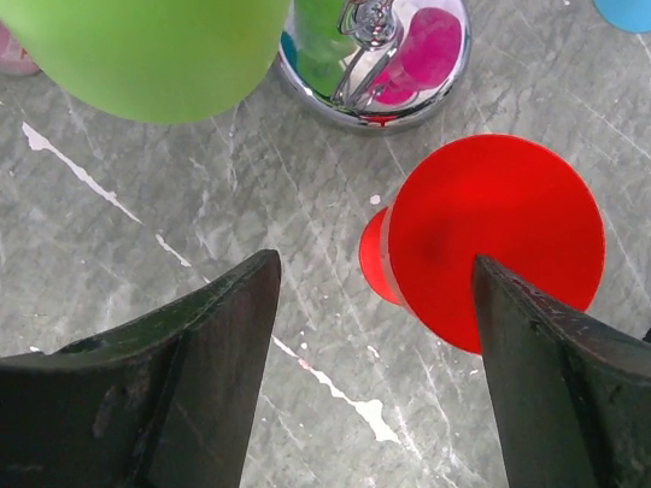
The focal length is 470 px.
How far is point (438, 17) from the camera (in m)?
0.34
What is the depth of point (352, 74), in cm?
32.2
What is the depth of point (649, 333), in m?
0.37
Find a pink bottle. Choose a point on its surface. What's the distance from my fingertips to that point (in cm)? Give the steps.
Where the fingertips would meet: at (383, 265), depth ≈ 14.9 cm
Pink bottle: at (424, 60), depth ≈ 33.2 cm
Ahead = object depth − fingertip depth = 33.2 − 14.9 = 18.3 cm
Right of the fingertips ≈ 3.1 cm
Down from the fingertips ≈ -12.1 cm
Straight-line distance = √(ahead² + right² + down²) = √(18.3² + 3.1² + (-12.1)²) = 22.2 cm
